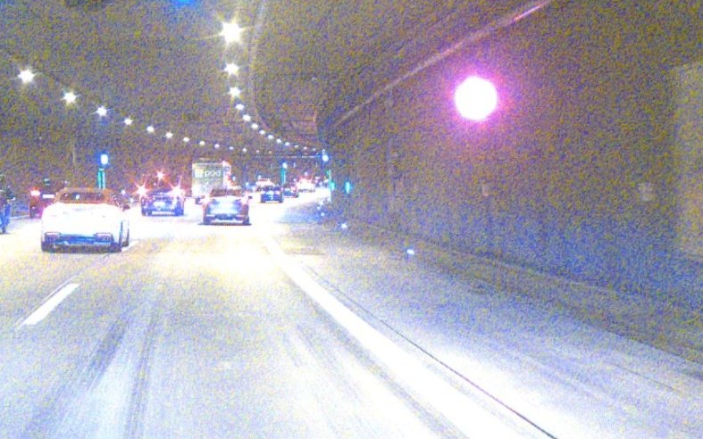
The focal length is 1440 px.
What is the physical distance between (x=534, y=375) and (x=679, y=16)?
19.9 ft

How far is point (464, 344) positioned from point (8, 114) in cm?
5560

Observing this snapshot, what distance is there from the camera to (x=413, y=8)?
106 ft

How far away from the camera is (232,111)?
250 ft

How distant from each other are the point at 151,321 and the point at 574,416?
6.81 m

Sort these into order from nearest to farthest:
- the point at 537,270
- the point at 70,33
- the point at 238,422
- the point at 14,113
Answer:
1. the point at 238,422
2. the point at 537,270
3. the point at 70,33
4. the point at 14,113

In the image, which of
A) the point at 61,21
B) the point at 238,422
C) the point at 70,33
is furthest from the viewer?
the point at 70,33

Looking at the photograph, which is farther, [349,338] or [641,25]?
[641,25]

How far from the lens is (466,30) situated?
97.3 ft

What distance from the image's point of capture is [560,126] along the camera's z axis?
72.8ft

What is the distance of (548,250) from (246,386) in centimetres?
1276

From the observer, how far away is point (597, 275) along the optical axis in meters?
20.5

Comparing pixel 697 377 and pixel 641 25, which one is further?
pixel 641 25

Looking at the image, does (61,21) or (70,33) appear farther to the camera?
(70,33)

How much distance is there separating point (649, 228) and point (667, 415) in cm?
810

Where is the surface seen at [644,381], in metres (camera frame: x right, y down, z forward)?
(2.34, 1.24, 11.99)

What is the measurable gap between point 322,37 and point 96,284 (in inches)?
690

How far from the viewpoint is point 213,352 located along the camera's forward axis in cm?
1301

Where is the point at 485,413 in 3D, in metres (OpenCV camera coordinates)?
(0.91, 1.26, 10.05)

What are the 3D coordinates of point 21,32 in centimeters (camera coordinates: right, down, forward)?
(-792, -430, 3411)

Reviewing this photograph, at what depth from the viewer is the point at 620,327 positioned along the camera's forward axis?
52.8 ft

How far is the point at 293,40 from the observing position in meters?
38.6

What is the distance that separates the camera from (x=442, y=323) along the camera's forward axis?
16.5 meters
